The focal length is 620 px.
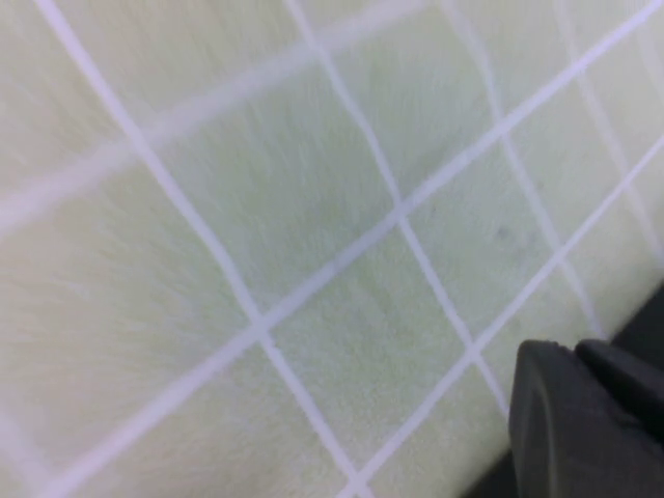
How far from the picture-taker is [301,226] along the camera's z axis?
0.449 ft

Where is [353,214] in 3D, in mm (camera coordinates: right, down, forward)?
(6, -10, 144)

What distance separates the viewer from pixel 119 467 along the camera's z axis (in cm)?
11.5

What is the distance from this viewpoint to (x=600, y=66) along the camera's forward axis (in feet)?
0.689

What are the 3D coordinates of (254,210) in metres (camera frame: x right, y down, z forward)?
(-0.015, -0.010, 0.131)

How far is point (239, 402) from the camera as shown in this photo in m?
0.126

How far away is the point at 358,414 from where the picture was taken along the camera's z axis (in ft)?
0.464

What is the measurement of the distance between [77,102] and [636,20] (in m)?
0.202

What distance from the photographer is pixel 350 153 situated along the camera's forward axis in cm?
14.5

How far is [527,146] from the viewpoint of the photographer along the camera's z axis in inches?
7.21

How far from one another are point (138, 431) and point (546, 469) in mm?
77

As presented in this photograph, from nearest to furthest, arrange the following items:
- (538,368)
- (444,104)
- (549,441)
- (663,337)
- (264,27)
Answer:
(549,441)
(538,368)
(264,27)
(444,104)
(663,337)

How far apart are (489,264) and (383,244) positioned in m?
0.037

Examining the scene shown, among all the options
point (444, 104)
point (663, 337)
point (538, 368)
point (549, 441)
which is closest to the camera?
point (549, 441)

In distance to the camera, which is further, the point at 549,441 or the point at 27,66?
the point at 27,66

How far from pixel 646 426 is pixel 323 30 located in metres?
0.108

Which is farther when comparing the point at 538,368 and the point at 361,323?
the point at 361,323

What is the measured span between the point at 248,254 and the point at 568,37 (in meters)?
0.135

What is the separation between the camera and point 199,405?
122mm

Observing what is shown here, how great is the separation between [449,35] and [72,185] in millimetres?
104

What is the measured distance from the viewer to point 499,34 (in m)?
0.178

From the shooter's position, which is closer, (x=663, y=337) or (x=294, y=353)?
(x=294, y=353)

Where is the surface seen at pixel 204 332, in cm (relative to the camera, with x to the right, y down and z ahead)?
(-2.4, 1.5, 12.3)
